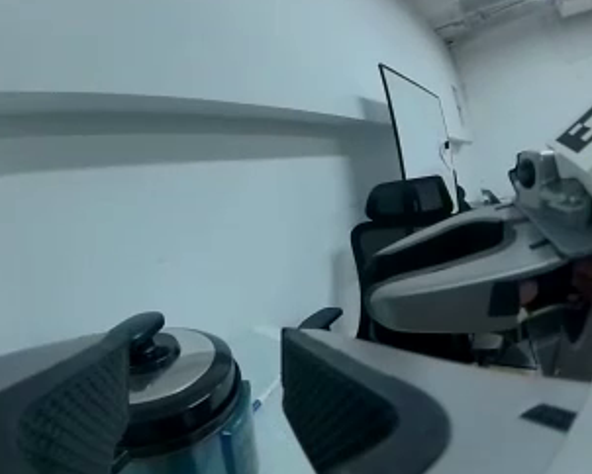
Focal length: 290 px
[request] What is the Euclidean distance between the cooker at pixel column 177, row 447 and pixel column 379, row 136? Tell me briefly.
[reply] Roughly 80.8 inches.
[request] The cooker at pixel column 177, row 447 — depth? Tell me briefly.
[reply] 10.6 inches or so.
[request] What depth would a depth sensor at the camera report for pixel column 379, row 136? Tell me briefly.
[reply] Estimated at 78.0 inches.
[request] What is the depth separation between pixel column 436, row 312 and pixel column 140, row 292, the farther of the two? Tell me briefly.
[reply] by 22.6 inches
[request] Depth estimate for pixel column 451, row 46, please. Tell me briefly.
[reply] Pixel column 451, row 46 sits about 171.2 inches away.
